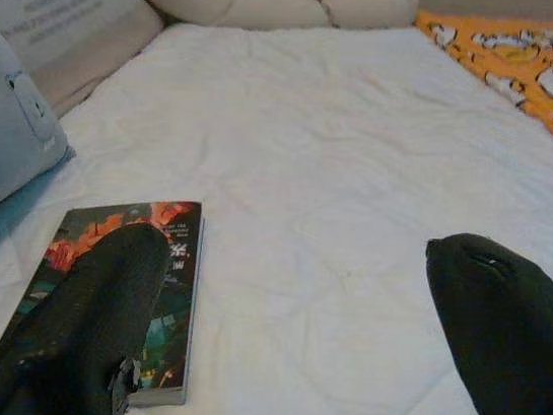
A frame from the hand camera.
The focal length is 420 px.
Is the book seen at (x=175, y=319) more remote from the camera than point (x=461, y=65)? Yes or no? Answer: No
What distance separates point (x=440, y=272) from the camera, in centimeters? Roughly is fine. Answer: 9 cm
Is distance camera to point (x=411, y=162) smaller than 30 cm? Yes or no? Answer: No
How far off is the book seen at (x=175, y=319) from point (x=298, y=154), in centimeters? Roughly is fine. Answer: 31 cm
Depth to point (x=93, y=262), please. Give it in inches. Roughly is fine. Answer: 3 in
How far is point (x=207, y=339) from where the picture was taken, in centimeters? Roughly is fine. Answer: 32 cm
